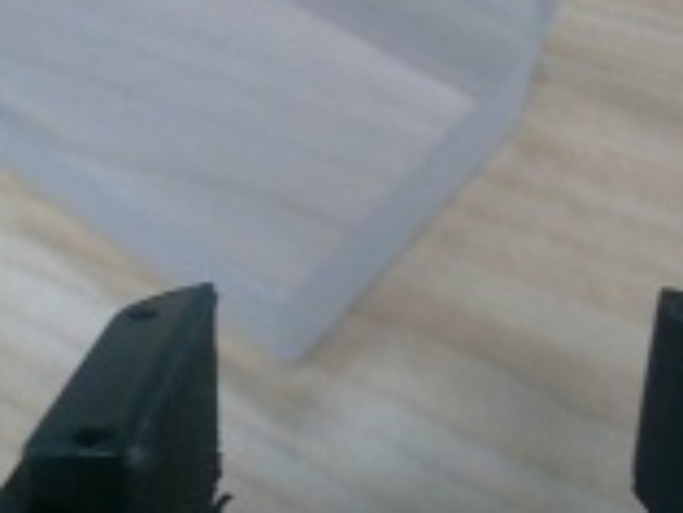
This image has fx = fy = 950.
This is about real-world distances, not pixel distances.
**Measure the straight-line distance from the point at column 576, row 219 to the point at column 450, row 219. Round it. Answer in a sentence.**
They're about 2 cm apart.

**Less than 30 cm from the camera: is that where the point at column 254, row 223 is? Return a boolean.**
True

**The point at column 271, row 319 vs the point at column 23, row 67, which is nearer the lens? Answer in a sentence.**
The point at column 271, row 319 is closer to the camera.

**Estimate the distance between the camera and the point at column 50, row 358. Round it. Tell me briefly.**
15 cm or so.

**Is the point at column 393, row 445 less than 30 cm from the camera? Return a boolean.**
True

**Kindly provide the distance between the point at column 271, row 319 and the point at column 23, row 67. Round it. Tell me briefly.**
Roughly 8 cm in a straight line.

